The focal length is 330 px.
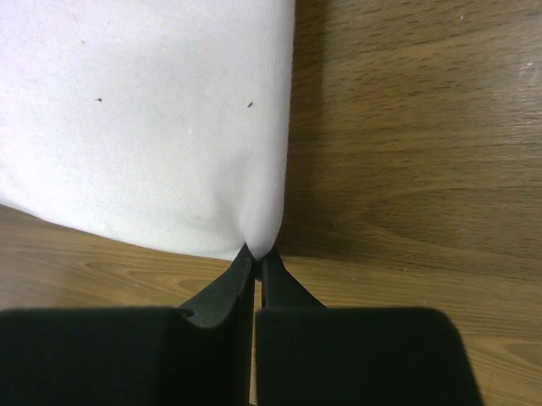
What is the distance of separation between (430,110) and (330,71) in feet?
0.096

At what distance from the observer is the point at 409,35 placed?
0.081 meters

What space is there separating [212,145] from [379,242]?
0.072m

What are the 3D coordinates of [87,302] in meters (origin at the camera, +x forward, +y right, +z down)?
(0.306, -0.173, 0.091)

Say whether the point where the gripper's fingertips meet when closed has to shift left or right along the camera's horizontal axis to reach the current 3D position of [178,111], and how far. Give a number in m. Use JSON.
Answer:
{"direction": "left", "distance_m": 0.027}

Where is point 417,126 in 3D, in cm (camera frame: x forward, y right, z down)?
(9.4, 4.1, -2.2)

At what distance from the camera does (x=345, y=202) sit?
0.395 ft

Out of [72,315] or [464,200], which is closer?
[72,315]

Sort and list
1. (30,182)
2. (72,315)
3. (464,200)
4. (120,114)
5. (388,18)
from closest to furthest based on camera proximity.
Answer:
(72,315) < (388,18) < (464,200) < (120,114) < (30,182)

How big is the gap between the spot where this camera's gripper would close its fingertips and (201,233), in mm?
27

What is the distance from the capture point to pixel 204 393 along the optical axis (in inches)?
2.08

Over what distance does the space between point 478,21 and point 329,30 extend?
0.034 m

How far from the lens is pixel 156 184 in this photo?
140 mm

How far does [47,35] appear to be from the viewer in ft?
0.368

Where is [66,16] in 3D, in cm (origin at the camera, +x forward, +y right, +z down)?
(10.5, -6.6, -6.1)

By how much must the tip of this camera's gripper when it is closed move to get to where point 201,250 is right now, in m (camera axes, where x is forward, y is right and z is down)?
(0.010, -0.028, 0.002)

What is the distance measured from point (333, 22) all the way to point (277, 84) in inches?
0.85

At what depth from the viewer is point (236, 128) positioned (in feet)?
0.360

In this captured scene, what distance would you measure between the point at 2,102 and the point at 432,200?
0.180 metres

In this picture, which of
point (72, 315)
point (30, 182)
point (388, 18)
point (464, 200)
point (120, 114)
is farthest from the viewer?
point (30, 182)

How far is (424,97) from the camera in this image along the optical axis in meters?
0.088

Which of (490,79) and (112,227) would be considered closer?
(490,79)

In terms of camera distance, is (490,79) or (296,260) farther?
(296,260)

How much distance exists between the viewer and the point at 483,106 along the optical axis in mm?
85

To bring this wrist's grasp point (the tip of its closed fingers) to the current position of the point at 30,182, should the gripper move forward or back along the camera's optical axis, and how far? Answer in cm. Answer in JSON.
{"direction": "forward", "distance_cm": 2.7}

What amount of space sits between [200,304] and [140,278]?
0.550 ft

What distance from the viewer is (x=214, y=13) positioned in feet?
0.293
